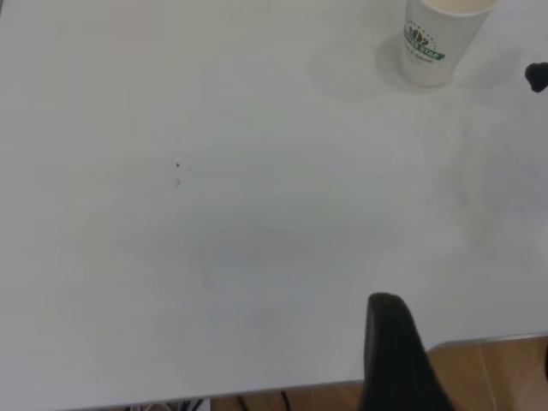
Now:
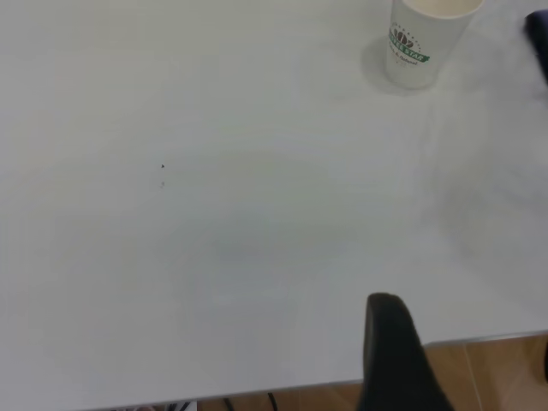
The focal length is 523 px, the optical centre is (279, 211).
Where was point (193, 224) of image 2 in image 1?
[205, 222]
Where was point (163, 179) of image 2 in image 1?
[176, 177]
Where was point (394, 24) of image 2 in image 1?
[409, 21]
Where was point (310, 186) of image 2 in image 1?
[322, 184]
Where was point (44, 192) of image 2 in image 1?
[59, 189]
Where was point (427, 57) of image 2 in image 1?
[442, 55]
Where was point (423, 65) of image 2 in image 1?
[438, 63]
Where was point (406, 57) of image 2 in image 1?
[421, 55]
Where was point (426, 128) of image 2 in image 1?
[441, 127]
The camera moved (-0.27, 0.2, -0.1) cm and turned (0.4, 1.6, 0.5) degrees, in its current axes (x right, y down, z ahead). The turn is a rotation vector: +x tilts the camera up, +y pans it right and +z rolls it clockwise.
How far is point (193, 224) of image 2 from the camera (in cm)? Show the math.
In image 1: (205, 222)
Lens distortion: small
With the camera's turn undone = (205, 222) rotated by (-0.4, -1.6, -0.5) degrees = (190, 226)
Disparity in x = 190 - 193 = -3 px, too small to triangulate
Depth by eye ≈ 52.4 cm
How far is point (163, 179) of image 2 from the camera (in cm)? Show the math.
In image 1: (176, 177)
Lens distortion: small
With the camera's turn undone = (176, 177) rotated by (-0.4, -1.6, -0.5) degrees = (161, 181)
Disparity in x = 161 - 163 = -2 px, too small to triangulate
Depth by eye ≈ 54.6 cm
